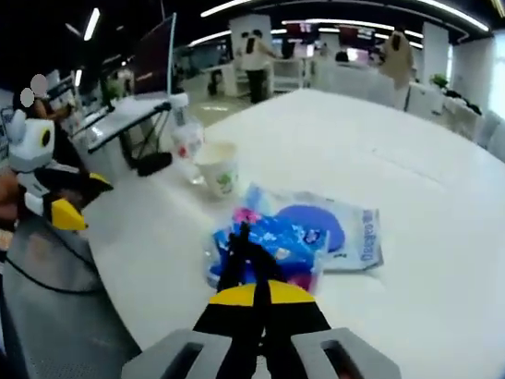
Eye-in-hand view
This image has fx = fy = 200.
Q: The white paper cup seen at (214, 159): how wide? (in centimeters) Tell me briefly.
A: About 6.0 centimetres.
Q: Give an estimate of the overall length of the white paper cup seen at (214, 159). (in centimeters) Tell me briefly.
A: 9.0 centimetres end to end.
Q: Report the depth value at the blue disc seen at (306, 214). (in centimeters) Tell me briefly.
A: 27.4 centimetres.
